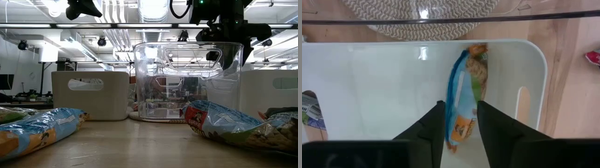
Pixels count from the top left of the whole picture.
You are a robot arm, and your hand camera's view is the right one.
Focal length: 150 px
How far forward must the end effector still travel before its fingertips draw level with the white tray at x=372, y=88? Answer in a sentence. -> The gripper's remaining advance to be level with the white tray at x=372, y=88 is 7.4 centimetres.
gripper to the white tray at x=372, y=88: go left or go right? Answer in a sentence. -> In the photo, the white tray at x=372, y=88 is found to the left of the gripper.
